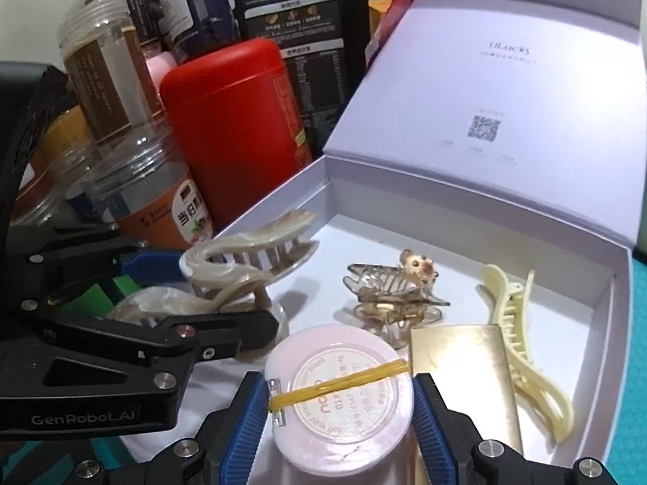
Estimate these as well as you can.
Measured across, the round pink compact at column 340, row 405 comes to five centimetres.
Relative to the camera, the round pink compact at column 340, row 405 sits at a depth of eleven centimetres.
